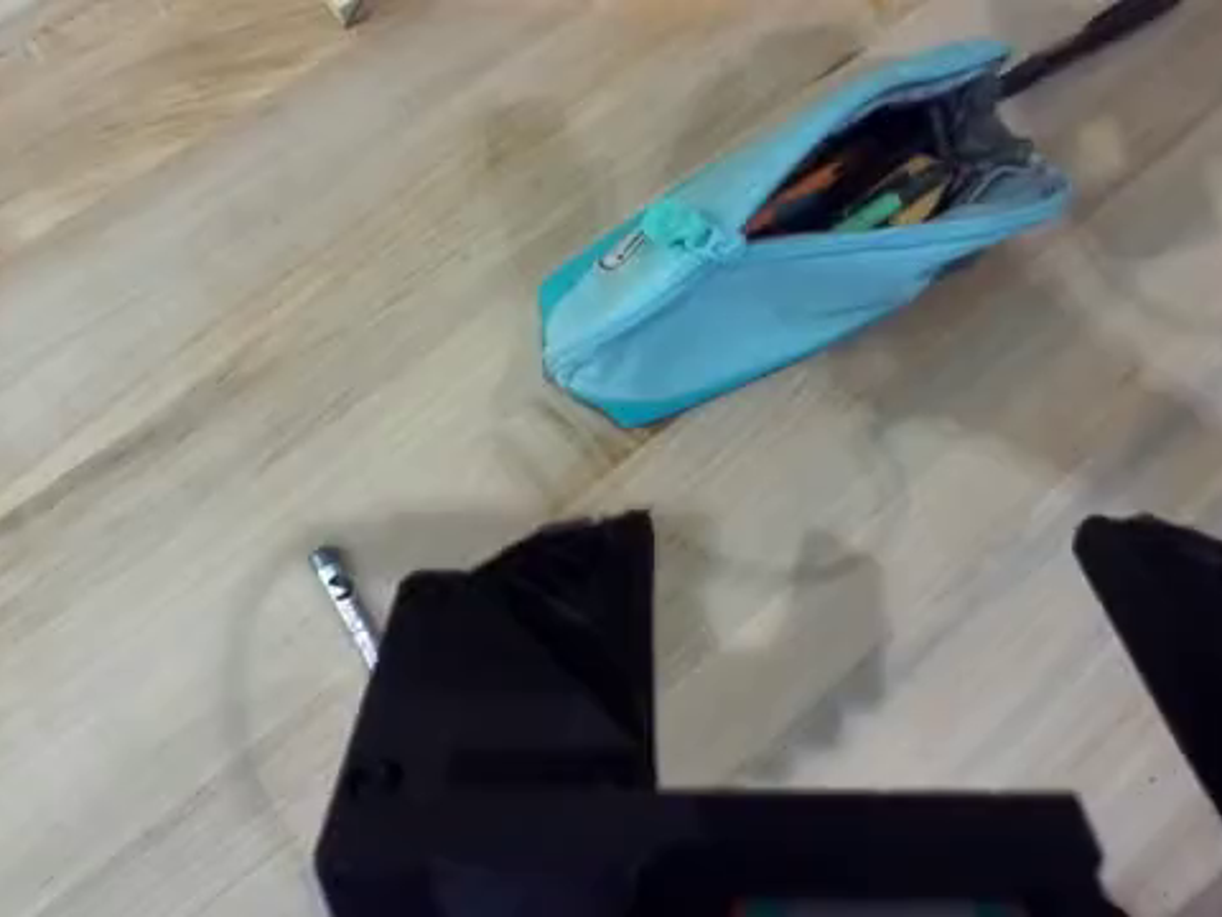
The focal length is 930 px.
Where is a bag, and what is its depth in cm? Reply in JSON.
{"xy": [795, 243], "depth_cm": 34.0}
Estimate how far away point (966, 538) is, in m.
0.43
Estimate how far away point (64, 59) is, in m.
0.41
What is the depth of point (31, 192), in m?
0.40
